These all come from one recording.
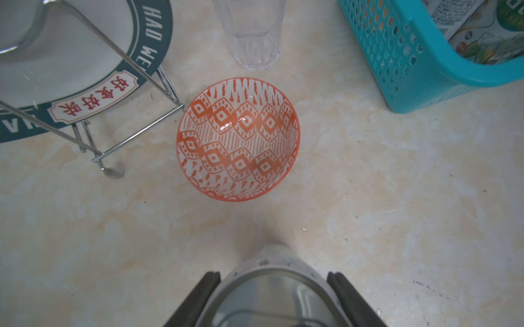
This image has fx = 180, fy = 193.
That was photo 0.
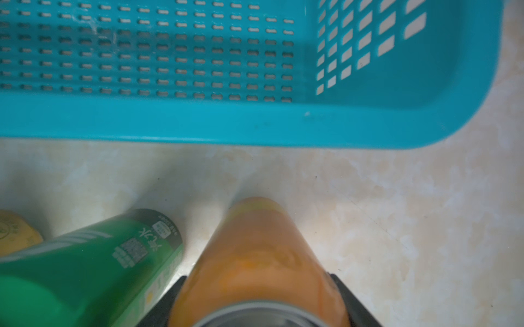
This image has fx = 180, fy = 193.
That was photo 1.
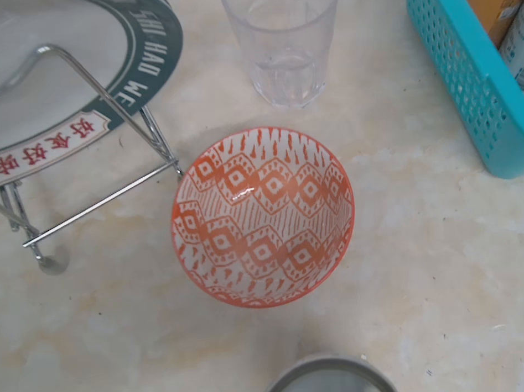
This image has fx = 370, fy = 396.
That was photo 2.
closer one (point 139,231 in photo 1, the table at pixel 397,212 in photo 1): point 139,231 in photo 1
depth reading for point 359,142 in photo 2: 303 millimeters
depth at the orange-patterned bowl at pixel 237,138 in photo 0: 214 millimeters
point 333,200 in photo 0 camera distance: 203 millimeters
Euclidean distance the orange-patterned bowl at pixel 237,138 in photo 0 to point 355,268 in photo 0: 180 millimeters
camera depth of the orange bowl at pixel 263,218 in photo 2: 279 millimeters
